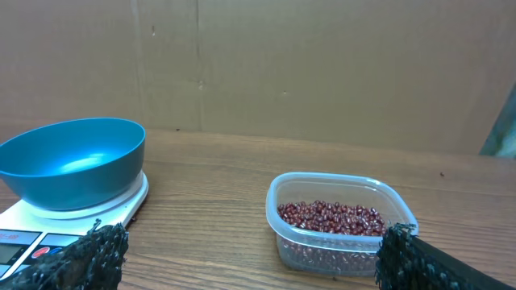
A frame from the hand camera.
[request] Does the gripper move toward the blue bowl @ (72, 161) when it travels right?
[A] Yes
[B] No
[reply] B
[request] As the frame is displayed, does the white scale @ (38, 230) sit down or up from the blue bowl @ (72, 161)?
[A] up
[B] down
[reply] B
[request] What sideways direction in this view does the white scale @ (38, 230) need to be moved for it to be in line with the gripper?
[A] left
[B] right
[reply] B
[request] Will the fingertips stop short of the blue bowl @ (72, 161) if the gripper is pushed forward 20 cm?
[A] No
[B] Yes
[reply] B
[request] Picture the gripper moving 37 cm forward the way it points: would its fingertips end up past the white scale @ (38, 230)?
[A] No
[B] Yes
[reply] B
